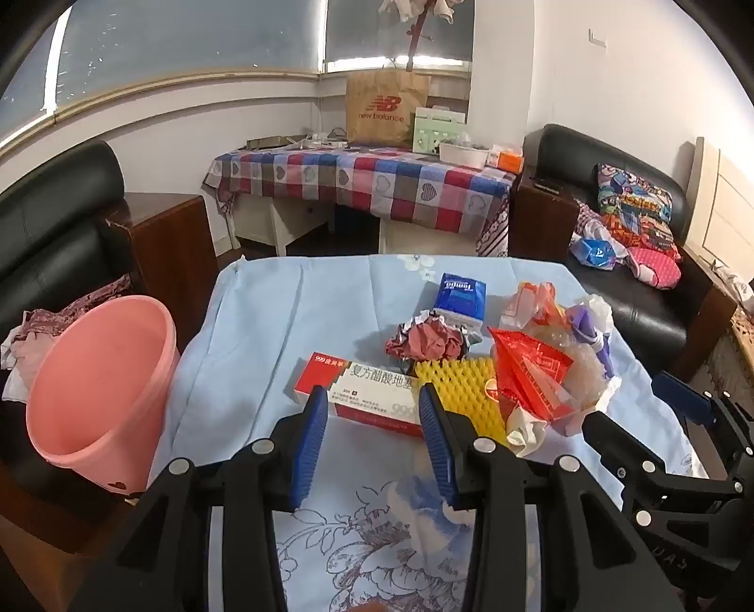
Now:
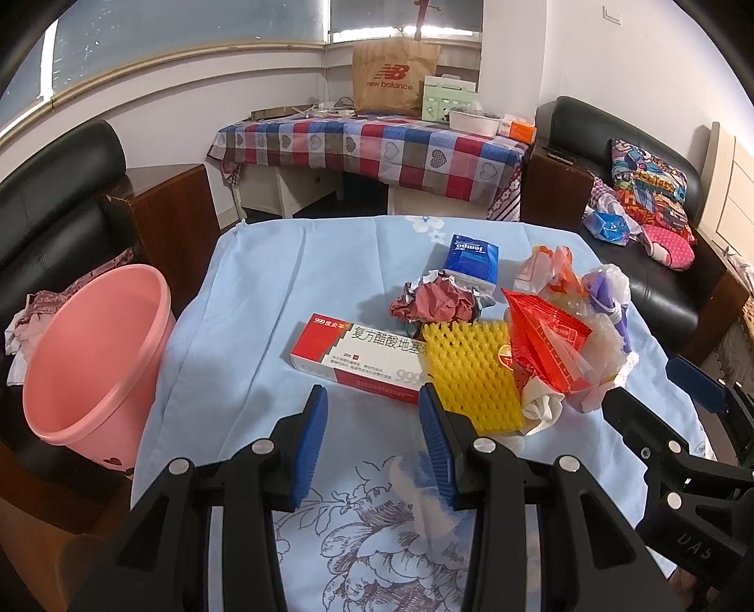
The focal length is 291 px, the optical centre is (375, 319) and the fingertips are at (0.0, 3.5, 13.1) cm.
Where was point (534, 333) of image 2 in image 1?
[517, 367]
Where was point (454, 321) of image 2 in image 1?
[444, 358]
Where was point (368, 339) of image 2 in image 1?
[365, 376]
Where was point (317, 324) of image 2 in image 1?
[317, 362]
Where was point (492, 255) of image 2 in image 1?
[479, 293]
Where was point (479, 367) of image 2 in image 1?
[467, 400]
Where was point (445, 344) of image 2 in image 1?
[435, 380]
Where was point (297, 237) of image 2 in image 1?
[295, 275]
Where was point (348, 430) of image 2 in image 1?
[349, 458]
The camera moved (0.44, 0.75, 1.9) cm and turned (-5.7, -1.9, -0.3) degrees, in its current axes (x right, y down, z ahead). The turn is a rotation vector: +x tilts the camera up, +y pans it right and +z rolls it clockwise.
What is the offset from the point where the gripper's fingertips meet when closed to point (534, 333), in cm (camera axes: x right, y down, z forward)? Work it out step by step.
In image 1: (517, 367)
Lens distortion: too large to triangulate
Estimated depth: about 17.4 cm
Right of the camera: about 10.7 cm
Down from the camera: about 0.9 cm
From the fingertips = (right, down, depth) - fingertips = (10.7, 0.9, 17.4) - (0.0, 3.5, 13.1) = (10.7, -2.6, 4.3) cm
Would the fingertips close on that exact spot? no
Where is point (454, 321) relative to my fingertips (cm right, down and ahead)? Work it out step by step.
In image 1: (444, 358)
Lens distortion: small
Without the rotation = (444, 358) rotated by (5.7, 1.9, 0.3) degrees = (454, 329)
Shift in y = 329 - 321 = 8 px, too small to triangulate
Estimated depth: about 19.6 cm
Right of the camera: about 5.5 cm
Down from the camera: about 0.1 cm
From the fingertips = (right, down, depth) - fingertips = (5.5, 0.1, 19.6) - (0.0, 3.5, 13.1) = (5.5, -3.4, 6.5) cm
Would the fingertips close on that exact spot? no
